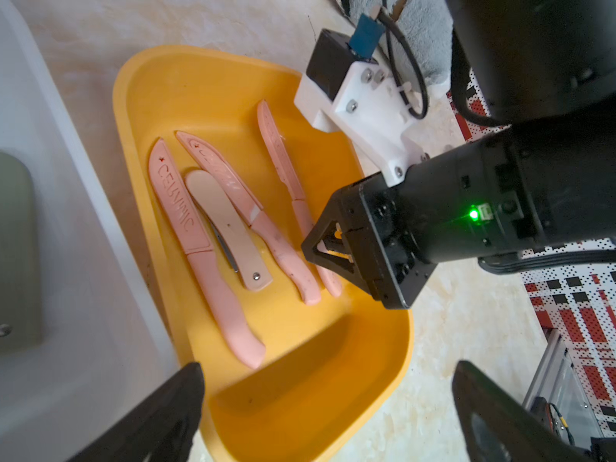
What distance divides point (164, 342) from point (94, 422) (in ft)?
0.241

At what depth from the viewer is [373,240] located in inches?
5.25

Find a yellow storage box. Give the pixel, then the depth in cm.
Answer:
(400, 360), 19.2 cm

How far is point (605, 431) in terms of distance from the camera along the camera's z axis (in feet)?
1.622

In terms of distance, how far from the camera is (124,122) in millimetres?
136

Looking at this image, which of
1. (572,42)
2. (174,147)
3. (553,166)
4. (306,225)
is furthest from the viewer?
(306,225)

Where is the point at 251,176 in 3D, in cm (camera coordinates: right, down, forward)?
(-5.0, -4.6, 23.8)

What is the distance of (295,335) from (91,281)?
0.141 m

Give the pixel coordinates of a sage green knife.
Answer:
(4, 247)

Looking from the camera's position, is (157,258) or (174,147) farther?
(174,147)

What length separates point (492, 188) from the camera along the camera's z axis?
10.7cm

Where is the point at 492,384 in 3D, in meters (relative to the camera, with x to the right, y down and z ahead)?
(0.057, 0.044, 0.077)

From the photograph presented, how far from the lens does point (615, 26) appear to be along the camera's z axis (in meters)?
0.061

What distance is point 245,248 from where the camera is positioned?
0.695 feet

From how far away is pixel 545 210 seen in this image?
0.095 metres

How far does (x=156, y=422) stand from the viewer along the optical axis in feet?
0.242

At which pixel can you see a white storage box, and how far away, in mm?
(92, 280), 161 mm

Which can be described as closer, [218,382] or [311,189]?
[218,382]

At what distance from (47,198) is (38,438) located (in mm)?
116

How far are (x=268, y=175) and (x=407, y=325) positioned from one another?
0.173 metres
